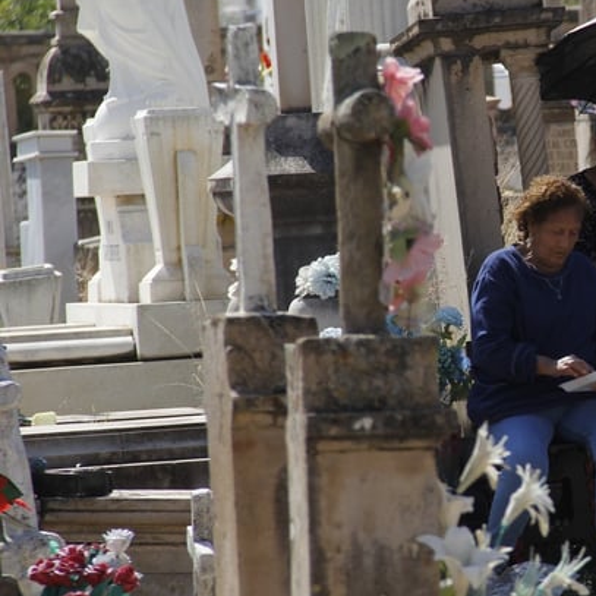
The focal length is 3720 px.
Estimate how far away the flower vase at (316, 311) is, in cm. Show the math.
Edge pixels: (288, 312), (340, 312)
True span ~ 19.6 cm
Span in the image = 340 - 288 = 52 px
Distance = focal length * true span / span in the image = 3720 * 19.6 / 52 = 1402.2 cm
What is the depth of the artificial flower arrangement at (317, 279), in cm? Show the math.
Edge pixels: (325, 255), (324, 300)
True span ~ 16.6 cm
Span in the image = sqrt((325 - 324)**2 + (300 - 255)**2) = 45 px
Distance = focal length * true span / span in the image = 3720 * 16.6 / 45 = 1372.3 cm
